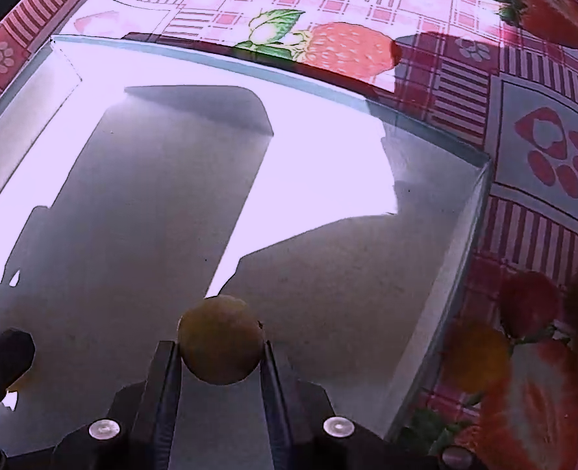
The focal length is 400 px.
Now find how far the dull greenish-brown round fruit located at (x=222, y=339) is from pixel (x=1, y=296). 11.6 cm.
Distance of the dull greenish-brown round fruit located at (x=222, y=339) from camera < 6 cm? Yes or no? No.
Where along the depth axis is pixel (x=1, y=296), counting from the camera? 14.5 cm.
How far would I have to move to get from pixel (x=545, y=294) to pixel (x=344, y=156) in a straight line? 8.9 cm.
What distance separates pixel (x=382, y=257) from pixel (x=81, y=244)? 12.0 cm.
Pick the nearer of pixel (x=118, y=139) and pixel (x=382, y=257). Pixel (x=382, y=257).
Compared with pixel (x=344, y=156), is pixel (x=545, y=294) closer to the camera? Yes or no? Yes.
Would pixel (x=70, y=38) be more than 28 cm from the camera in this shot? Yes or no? No.
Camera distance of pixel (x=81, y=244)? 15.1 cm.
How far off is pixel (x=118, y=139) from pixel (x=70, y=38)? 6.2 cm.
